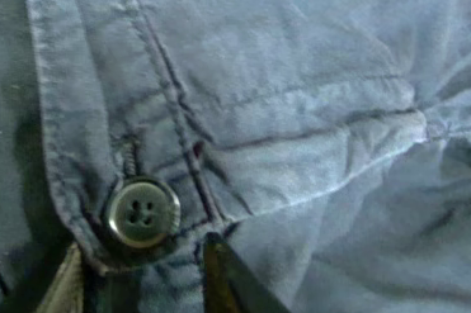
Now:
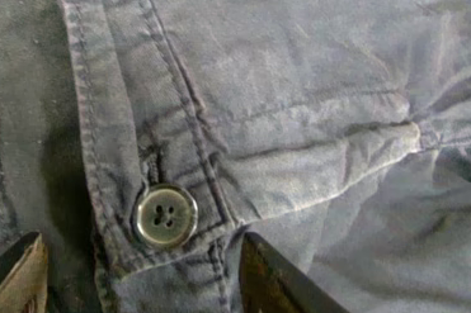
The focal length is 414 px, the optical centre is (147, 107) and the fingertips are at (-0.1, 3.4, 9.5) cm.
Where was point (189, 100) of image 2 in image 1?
[169, 83]
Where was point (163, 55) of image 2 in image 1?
[139, 32]
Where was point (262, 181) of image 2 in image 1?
[253, 174]
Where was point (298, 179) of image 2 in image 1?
[294, 171]
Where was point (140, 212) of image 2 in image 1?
[113, 208]
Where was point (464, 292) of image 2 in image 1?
out of view
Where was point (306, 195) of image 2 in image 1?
[303, 189]
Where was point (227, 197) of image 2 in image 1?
[214, 191]
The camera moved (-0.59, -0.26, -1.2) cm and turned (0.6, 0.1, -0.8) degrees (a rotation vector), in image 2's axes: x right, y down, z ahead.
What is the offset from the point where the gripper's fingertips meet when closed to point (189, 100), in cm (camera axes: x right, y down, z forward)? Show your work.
In image 1: (169, 83)
Lens distortion: small
Corrected for the turn = (169, 83) rotated by (-0.6, -0.1, 0.8) degrees = (169, 88)
Shift in x = 169 - 189 = -20 px
Pixels from centre = 169 - 147 = 22 px
Depth = (focal length * move right - pixels from centre * move ahead) / shift = (414 * (-0.59) - 22 * (-1.2)) / (-20) = (-244.26 - (-26.4)) / (-20) = -217.86 / (-20) = 10.9 cm
Right of the camera = (x - centre x) * depth / focal length = (189 - 147) * 10.9 / 414 = 1.1 cm
Down from the camera = (y - centre y) * depth / focal length = (100 - 107) * 10.9 / 414 = -0.2 cm
From the fingertips = (right, down, depth) - fingertips = (1.1, -0.2, 10.9) - (-0.1, 3.4, 9.5) = (1.2, -3.6, 1.4) cm
If I closed now, would that point be between the fingertips? no
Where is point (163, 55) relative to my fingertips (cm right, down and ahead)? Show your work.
In image 1: (139, 32)
Lens distortion: small
Corrected for the turn = (139, 32) rotated by (-0.6, -0.1, 0.8) degrees = (139, 36)
Shift in x = 139 - 163 = -24 px
Pixels from centre = 139 - 147 = -8 px
Depth = (focal length * move right - pixels from centre * move ahead) / shift = (414 * (-0.59) - (-8) * (-1.2)) / (-24) = (-244.26 - 9.6) / (-24) = -253.86 / (-24) = 10.6 cm
Right of the camera = (x - centre x) * depth / focal length = (163 - 147) * 10.6 / 414 = 0.4 cm
Down from the camera = (y - centre y) * depth / focal length = (55 - 107) * 10.6 / 414 = -1.3 cm
From the fingertips = (right, down, depth) - fingertips = (0.4, -1.3, 10.6) - (-0.1, 3.4, 9.5) = (0.5, -4.7, 1.1) cm
If I closed now, would that point be between the fingertips? no
